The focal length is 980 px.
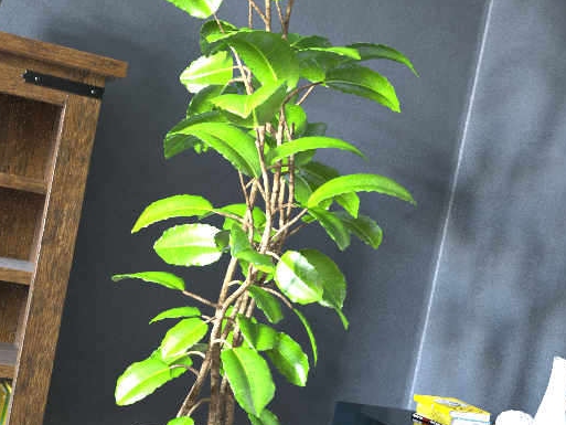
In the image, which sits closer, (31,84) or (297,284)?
(297,284)

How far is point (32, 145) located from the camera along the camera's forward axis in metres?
2.75

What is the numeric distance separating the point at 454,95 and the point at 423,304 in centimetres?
71

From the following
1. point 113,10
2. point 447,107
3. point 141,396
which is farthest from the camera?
point 447,107

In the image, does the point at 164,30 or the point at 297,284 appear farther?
the point at 164,30

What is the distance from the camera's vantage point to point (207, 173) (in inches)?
119

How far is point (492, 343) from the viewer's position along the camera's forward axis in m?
3.07

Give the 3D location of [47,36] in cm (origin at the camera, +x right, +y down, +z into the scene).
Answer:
(-67, -50, 280)

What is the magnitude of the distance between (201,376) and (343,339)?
1188 millimetres

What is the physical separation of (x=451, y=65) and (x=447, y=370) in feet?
3.34

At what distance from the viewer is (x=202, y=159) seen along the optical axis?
3.02m

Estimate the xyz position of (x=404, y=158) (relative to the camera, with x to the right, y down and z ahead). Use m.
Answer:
(0.40, -0.18, 3.33)

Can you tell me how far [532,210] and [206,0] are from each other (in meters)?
1.24

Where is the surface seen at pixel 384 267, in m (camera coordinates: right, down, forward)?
(0.34, 0.19, 3.32)

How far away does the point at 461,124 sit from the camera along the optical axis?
3413 millimetres

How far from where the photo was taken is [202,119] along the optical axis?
7.50 feet

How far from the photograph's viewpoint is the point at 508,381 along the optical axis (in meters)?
2.97

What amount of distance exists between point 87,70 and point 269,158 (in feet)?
1.82

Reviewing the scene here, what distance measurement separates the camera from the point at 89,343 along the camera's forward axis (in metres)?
2.90

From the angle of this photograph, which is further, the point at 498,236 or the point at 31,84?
the point at 498,236

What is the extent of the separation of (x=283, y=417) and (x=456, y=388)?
567mm

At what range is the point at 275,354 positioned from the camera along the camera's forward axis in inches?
91.1

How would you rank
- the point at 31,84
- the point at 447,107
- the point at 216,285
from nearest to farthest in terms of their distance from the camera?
the point at 31,84
the point at 216,285
the point at 447,107
